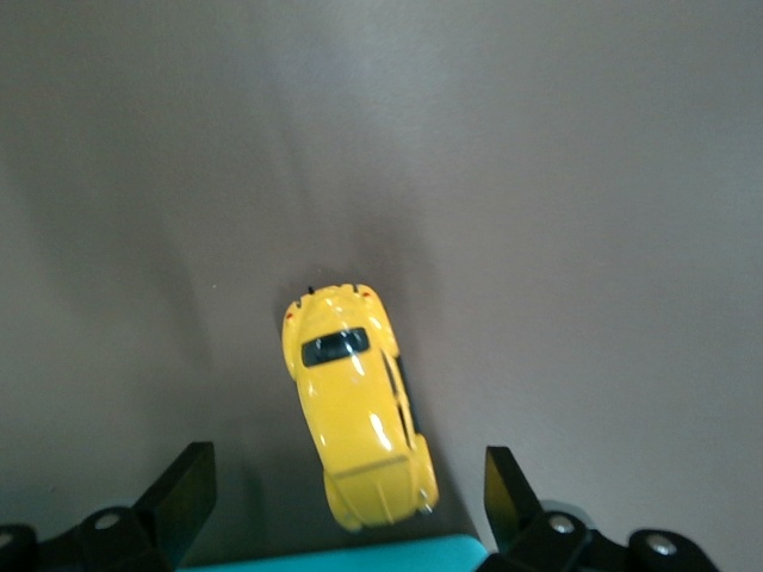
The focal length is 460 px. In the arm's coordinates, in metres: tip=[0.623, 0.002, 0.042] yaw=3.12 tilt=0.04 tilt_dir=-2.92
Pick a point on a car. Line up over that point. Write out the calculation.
Car: at (355, 408)
Spot straight below the gripper: (354, 443)
Error right in the image ≈ 0.001 m
Error up in the image ≈ 0.014 m
Image right, in the arm's axes = (cos(yaw), sin(yaw)) = (cos(3.12), sin(3.12)) = (-1.000, 0.022)
Image up, in the arm's axes = (-sin(yaw), cos(yaw)) = (-0.022, -1.000)
Move = error right · image right + error up · image up = 0.001 · (-1.000, 0.022) + 0.014 · (-0.022, -1.000) = (-0.001, -0.014) m
Target = tip + move = (0.623, 0.002) + (-0.001, -0.014) = (0.622, -0.012) m
Distance to move = √((-0.001)² + (-0.014)²) = 0.014 m
Lined up before moving (within 0.02 m)? 0.014 < 0.02, so yes
